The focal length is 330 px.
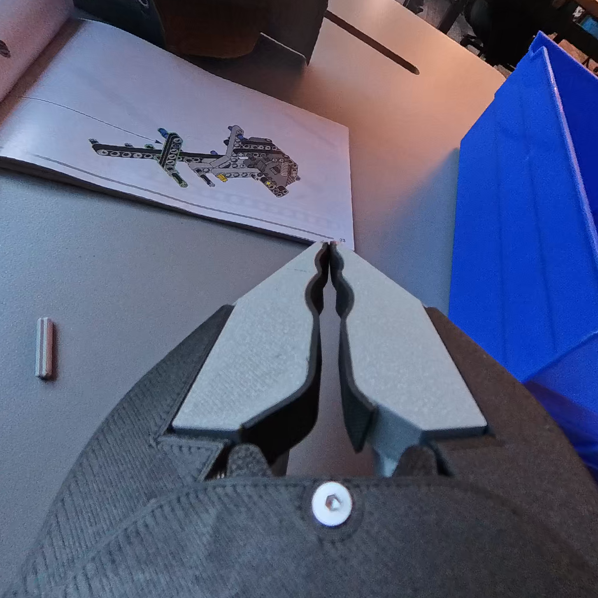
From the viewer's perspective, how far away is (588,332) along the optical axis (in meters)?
0.11

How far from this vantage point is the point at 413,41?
39.3 cm

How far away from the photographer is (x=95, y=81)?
19.5 cm

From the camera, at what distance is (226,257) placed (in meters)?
0.18

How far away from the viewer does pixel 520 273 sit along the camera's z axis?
0.514 ft

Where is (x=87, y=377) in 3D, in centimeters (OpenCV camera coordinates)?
(-8.1, 3.0, 14.2)

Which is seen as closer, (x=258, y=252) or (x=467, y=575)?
(x=467, y=575)

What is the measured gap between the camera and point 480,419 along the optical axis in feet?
0.21

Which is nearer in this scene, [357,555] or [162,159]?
[357,555]

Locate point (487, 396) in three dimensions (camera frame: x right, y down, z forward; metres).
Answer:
(0.041, 0.020, 0.069)

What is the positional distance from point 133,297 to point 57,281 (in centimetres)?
2.9

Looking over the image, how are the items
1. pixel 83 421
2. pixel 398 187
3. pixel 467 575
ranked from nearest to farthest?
pixel 467 575, pixel 83 421, pixel 398 187

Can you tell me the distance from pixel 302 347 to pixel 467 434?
0.132ft

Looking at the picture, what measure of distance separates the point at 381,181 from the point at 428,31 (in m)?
0.36

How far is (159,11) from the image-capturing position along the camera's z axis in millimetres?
207

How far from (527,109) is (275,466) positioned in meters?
0.27

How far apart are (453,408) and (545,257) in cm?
12.0

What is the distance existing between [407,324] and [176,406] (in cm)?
5.8

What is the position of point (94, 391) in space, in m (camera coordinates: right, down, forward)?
(-0.078, 0.035, 0.141)

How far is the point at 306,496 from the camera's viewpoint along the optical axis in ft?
0.17

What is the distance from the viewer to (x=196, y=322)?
0.536 ft

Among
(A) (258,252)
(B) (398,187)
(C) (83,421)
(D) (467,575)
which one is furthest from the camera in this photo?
(B) (398,187)

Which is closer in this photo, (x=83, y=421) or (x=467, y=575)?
(x=467, y=575)
